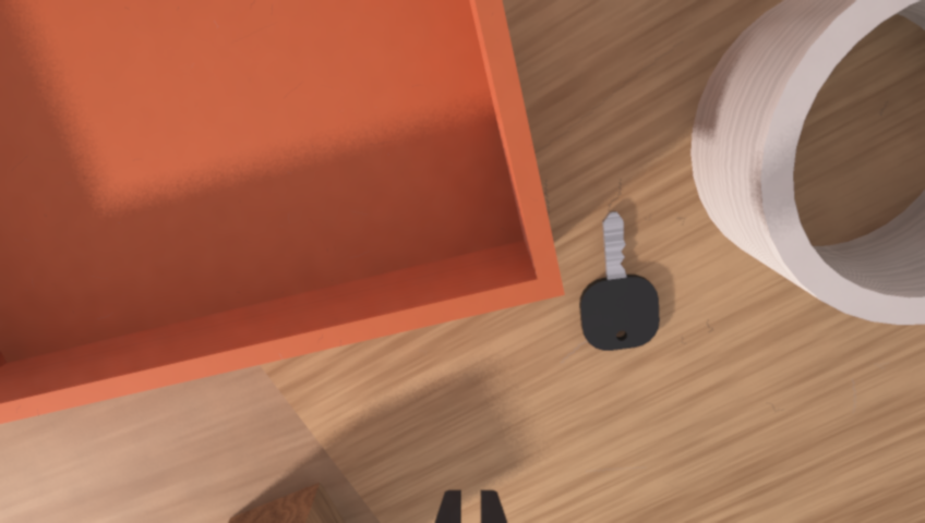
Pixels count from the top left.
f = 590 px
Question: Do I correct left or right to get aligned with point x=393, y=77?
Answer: Left.

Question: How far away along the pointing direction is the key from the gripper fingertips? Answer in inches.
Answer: 3.1 in.

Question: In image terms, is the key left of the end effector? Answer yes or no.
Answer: No.

